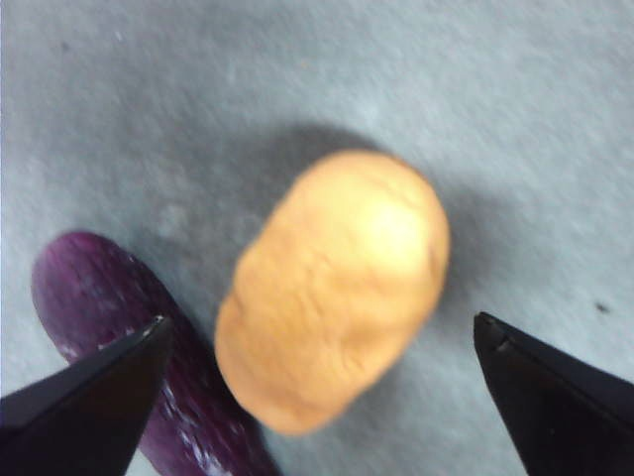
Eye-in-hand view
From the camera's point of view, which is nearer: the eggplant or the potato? the potato
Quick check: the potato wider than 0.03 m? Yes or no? yes
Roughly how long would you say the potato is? 0.096 m
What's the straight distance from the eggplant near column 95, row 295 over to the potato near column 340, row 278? 0.108 m
